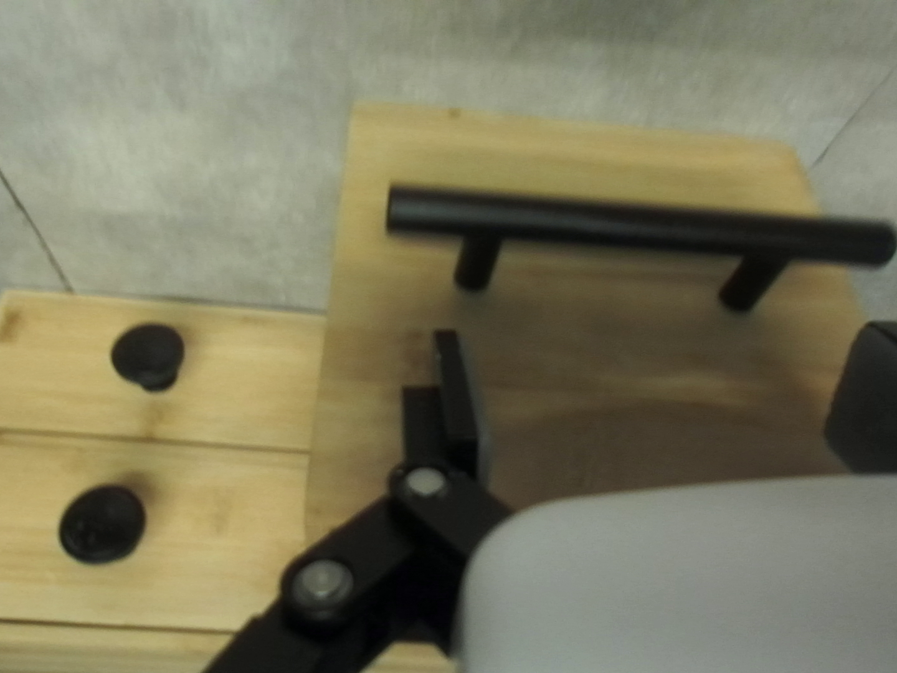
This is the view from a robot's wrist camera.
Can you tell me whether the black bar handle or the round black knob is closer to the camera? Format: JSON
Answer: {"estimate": "black bar handle"}
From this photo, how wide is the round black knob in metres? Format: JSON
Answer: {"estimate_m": 0.031}
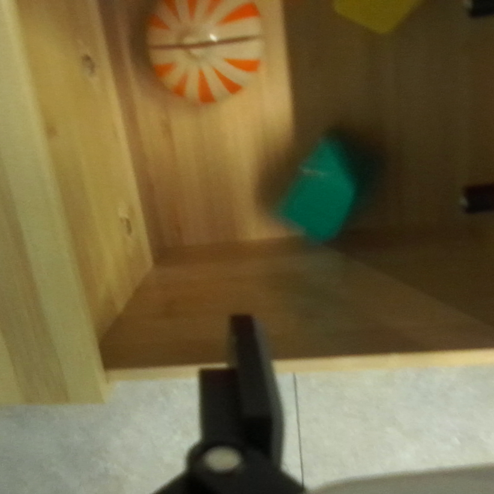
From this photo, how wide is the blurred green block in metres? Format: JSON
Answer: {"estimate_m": 0.033}
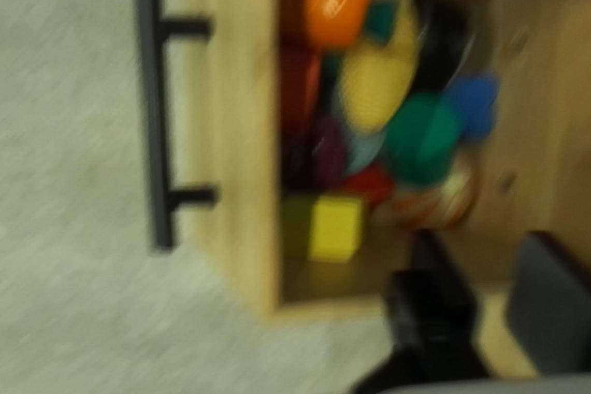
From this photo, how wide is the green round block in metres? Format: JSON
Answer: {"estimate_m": 0.039}
